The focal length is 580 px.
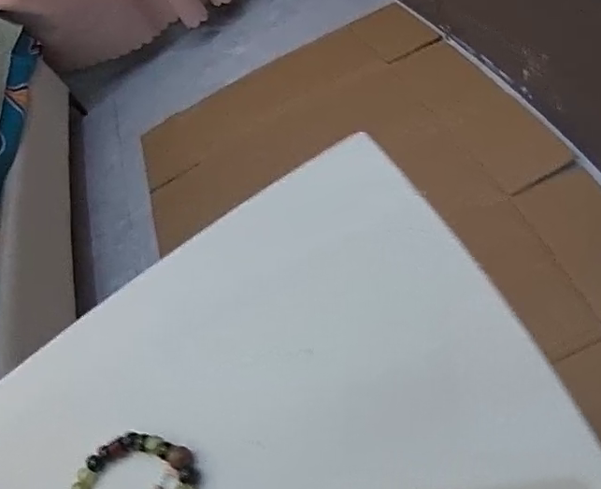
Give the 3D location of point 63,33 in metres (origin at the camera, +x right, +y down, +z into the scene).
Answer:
(-0.598, -0.606, 1.389)

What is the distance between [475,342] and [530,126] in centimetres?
76.6

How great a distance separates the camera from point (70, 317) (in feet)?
2.731

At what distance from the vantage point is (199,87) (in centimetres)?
135.5

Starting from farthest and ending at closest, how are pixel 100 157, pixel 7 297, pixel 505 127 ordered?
pixel 100 157, pixel 505 127, pixel 7 297

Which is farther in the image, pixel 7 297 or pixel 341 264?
pixel 7 297

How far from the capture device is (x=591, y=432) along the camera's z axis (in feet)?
0.508

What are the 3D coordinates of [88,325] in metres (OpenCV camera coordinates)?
(-0.111, 0.039, 0.288)

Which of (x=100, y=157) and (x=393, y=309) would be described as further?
(x=100, y=157)

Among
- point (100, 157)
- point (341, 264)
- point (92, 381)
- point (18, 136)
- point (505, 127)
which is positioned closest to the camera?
point (341, 264)

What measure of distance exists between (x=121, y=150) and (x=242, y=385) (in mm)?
1212

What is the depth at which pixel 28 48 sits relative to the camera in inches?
51.52

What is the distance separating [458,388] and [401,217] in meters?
0.081

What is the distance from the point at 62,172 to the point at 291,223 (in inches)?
39.38

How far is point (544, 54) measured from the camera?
74.7 cm

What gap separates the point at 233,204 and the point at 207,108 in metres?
0.361

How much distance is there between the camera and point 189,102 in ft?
4.348

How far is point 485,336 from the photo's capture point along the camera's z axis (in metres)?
0.191

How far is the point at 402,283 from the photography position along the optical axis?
219 mm

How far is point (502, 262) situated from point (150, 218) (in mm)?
668

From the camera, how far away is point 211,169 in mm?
1113

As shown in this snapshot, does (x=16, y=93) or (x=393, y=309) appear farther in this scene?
(x=16, y=93)

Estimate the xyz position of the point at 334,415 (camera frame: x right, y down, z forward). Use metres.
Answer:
(0.012, 0.060, 0.197)
